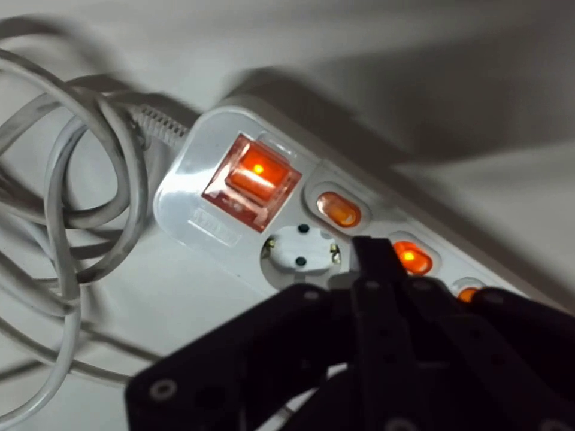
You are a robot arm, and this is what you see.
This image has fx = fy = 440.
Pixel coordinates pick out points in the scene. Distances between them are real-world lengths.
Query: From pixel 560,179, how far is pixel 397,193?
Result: ~8.2 centimeters
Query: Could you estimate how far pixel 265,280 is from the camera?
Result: ~21.6 centimeters
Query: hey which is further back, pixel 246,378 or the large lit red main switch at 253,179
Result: the large lit red main switch at 253,179
